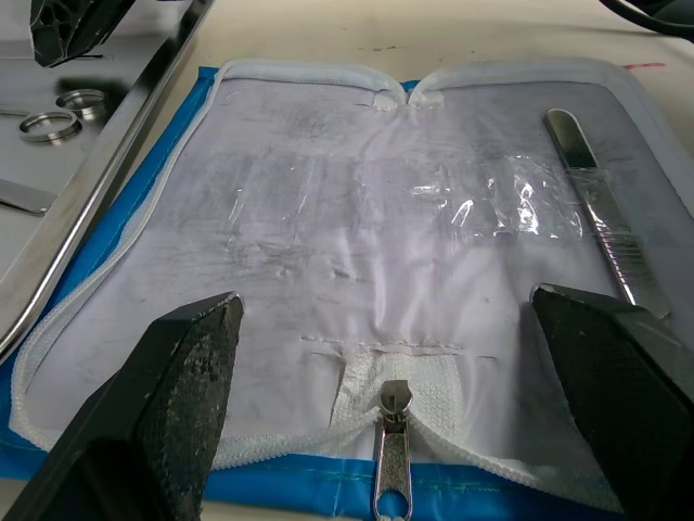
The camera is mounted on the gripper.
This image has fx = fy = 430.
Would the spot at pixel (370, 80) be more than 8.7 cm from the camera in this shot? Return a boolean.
true
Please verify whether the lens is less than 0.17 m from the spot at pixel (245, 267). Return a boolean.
true
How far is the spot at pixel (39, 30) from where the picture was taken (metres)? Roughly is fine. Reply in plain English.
The spot at pixel (39, 30) has a depth from the camera of 0.18 m.
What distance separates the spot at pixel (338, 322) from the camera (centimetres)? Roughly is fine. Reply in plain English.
Measured from the camera, the spot at pixel (338, 322) is 10 cm away.
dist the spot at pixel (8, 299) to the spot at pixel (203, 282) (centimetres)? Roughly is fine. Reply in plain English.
Going straight from the spot at pixel (8, 299) to the spot at pixel (203, 282) covers 5 cm.
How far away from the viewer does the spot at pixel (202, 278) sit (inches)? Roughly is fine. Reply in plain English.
Along the camera's viewing axis, the spot at pixel (202, 278) is 4 in out.
